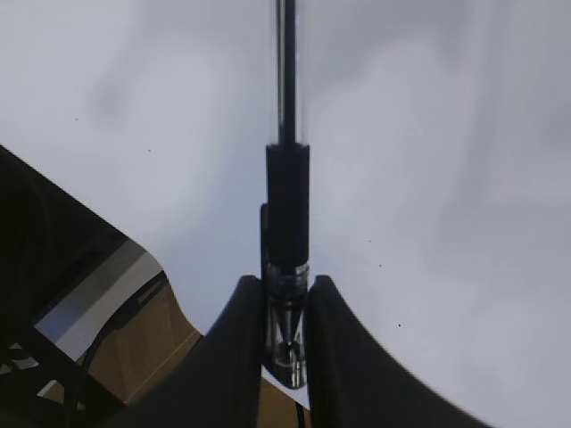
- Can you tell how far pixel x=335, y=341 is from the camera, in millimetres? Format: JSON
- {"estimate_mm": 83}
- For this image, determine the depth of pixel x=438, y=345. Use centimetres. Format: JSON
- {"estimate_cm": 28.2}
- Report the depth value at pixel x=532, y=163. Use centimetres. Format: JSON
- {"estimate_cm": 24.5}
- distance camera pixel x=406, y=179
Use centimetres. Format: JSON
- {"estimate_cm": 24.7}
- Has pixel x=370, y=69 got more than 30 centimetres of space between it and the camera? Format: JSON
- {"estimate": false}
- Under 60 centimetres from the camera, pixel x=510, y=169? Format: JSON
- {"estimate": true}
